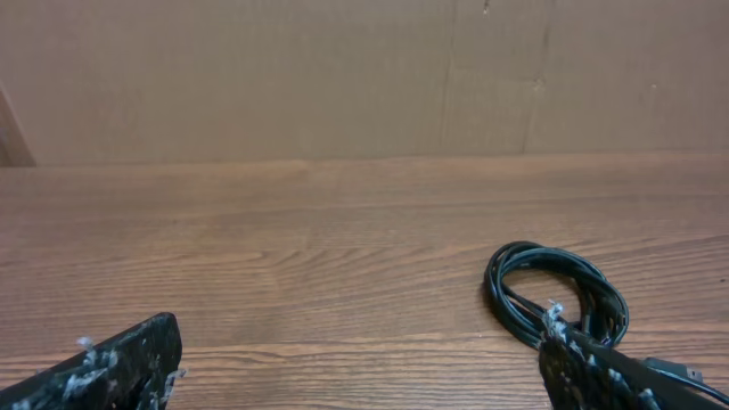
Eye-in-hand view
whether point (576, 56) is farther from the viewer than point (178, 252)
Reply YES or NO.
YES.

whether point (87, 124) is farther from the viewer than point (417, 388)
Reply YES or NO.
YES.

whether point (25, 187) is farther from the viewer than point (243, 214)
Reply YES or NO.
YES.

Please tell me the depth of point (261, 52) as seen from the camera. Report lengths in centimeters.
53.1

